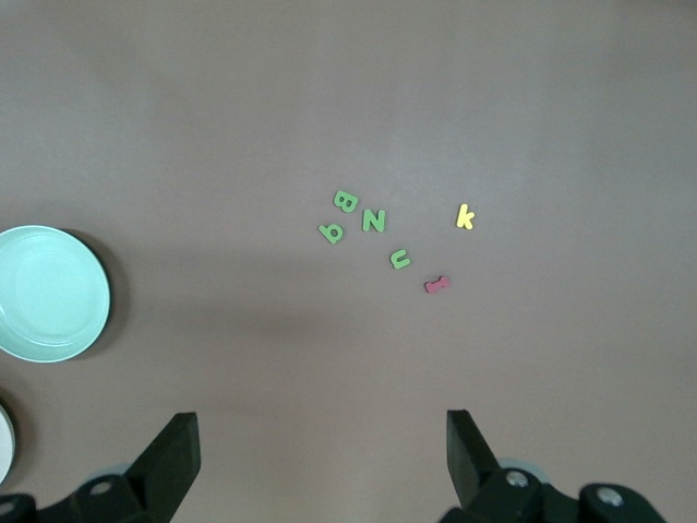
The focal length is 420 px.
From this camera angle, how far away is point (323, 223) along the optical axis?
60.9 centimetres

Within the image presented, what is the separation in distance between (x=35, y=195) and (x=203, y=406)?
39.5cm

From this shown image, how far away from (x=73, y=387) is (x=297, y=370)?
0.346m

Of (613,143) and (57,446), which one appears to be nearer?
(613,143)

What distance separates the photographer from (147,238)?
0.615 meters

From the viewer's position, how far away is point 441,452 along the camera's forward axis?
0.646 meters

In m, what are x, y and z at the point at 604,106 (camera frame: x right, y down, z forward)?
(0.358, -0.217, 0.583)

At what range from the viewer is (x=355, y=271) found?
0.616m

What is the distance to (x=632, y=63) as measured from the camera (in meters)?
0.576

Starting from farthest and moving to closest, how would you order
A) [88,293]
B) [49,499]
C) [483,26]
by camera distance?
[49,499]
[88,293]
[483,26]

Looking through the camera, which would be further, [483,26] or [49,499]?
[49,499]

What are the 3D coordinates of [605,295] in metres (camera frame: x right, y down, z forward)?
(0.379, 0.050, 0.614)

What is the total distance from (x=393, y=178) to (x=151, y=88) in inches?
14.27

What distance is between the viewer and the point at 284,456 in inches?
25.65

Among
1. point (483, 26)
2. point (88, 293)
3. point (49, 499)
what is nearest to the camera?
point (483, 26)

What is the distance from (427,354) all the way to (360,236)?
202 mm

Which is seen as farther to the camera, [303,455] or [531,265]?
[303,455]

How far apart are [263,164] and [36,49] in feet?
1.149

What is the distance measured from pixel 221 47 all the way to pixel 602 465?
2.754 feet

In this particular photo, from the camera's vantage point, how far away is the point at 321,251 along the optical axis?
613 millimetres

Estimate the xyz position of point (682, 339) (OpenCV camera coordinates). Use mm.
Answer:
(498, 116, 620)

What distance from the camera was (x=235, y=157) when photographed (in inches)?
23.63

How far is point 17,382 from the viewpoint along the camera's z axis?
0.644 metres
